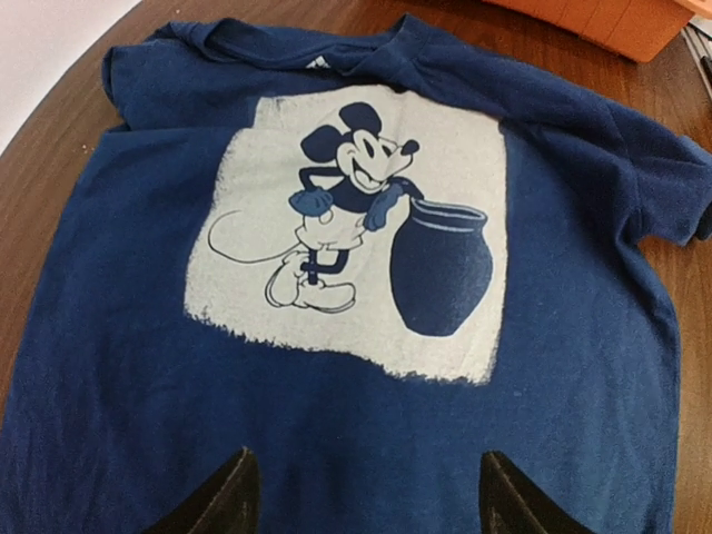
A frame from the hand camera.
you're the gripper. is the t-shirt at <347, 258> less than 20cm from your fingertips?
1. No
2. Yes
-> 2.
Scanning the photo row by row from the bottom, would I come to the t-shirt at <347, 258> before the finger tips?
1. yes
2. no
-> 2.
